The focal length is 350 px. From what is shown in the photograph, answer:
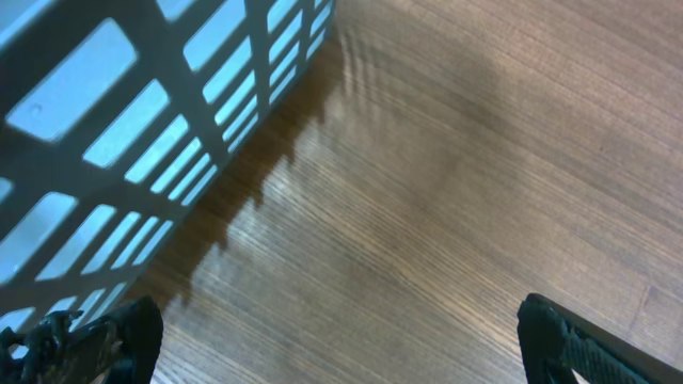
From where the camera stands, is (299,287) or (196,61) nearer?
(196,61)

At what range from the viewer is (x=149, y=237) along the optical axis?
0.527 feet

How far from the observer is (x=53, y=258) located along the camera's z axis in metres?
0.098

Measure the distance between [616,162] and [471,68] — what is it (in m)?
0.133

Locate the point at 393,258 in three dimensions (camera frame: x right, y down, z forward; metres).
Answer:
(0.034, 0.044, 0.231)

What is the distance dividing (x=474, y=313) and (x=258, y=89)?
192 mm

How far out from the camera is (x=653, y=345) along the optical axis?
0.770 ft

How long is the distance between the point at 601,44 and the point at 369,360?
0.314 meters

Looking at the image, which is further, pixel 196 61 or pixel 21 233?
pixel 196 61

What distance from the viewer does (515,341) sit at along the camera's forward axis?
0.744ft

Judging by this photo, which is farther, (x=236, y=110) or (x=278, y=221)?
(x=278, y=221)

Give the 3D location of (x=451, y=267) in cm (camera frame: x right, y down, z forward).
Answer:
(7.4, 5.0, 23.4)

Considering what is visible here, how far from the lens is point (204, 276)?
8.57 inches

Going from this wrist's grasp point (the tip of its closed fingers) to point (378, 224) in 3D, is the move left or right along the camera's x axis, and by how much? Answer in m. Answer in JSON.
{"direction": "right", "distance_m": 0.025}

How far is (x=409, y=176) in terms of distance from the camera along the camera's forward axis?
246mm

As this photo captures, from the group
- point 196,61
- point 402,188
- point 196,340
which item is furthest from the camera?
point 402,188

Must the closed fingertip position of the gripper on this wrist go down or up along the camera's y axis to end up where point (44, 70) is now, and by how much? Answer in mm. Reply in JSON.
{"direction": "up", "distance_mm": 55}

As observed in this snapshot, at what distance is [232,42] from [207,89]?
0.058 ft

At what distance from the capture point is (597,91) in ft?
0.912

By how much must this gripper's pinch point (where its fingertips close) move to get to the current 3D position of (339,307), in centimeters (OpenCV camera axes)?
(-0.1, 4.0, 12.6)

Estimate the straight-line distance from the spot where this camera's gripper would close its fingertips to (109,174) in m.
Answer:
0.075

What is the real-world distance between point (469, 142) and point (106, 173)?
0.752 feet

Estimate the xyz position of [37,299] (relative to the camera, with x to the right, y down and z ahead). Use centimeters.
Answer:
(-9.2, 3.2, 10.3)

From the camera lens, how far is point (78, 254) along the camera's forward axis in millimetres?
109

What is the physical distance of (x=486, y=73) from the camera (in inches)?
10.70

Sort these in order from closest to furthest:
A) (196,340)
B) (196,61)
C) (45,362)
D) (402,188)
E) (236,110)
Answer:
(45,362) → (196,61) → (236,110) → (196,340) → (402,188)

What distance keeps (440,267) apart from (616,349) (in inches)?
6.54
